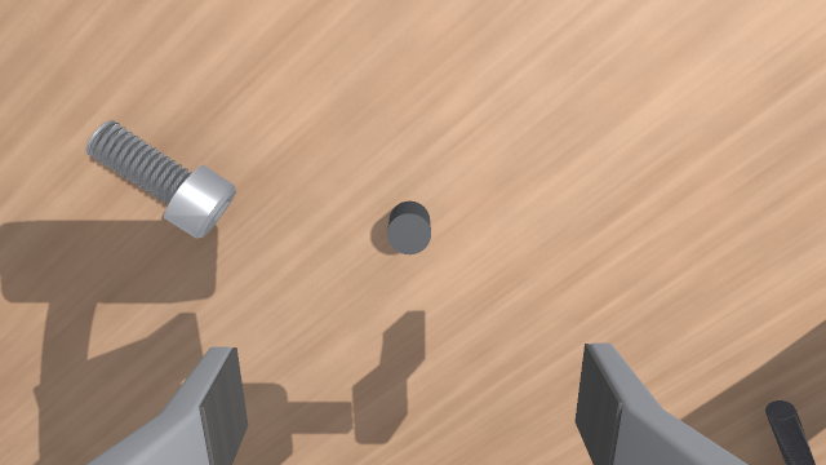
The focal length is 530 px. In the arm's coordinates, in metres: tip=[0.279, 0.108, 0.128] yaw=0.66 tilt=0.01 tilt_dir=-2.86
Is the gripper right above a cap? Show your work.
Cap: at (409, 227)
Where the gripper would land: (413, 244)
Offset right in the image: about -0.001 m
Offset up in the image: about 0.013 m
Image right, in the arm's axes = (cos(yaw), sin(yaw)) = (cos(0.66), sin(0.66)) = (0.790, 0.613)
Image up, in the arm's axes = (-sin(yaw), cos(yaw)) = (-0.613, 0.790)
Move = offset right * image right + offset up * image up = -0.001 * (0.790, 0.613) + 0.013 * (-0.613, 0.790) = (-0.009, 0.010) m
Goal = tip + move = (0.279, 0.108) + (-0.009, 0.010) = (0.270, 0.118) m
Length of the move = sqrt((-0.009)^2 + 0.010^2) = 0.013 m
Lined up (within 0.02 m)? 0.013 < 0.02, so yes
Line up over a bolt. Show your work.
Bolt: at (164, 178)
Where the gripper would land: (413, 244)
Offset right in the image: about -0.090 m
Offset up in the image: about 0.033 m
Image right, in the arm's axes = (cos(yaw), sin(yaw)) = (cos(0.66), sin(0.66)) = (0.790, 0.613)
Image up, in the arm's axes = (-sin(yaw), cos(yaw)) = (-0.613, 0.790)
Move = offset right * image right + offset up * image up = -0.090 * (0.790, 0.613) + 0.033 * (-0.613, 0.790) = (-0.091, -0.029) m
Goal = tip + move = (0.279, 0.108) + (-0.091, -0.029) = (0.188, 0.079) m
Length of the move = sqrt((-0.091)^2 + (-0.029)^2) = 0.096 m
Lined up before moving (within 0.02 m)? 0.096 >= 0.02, so no
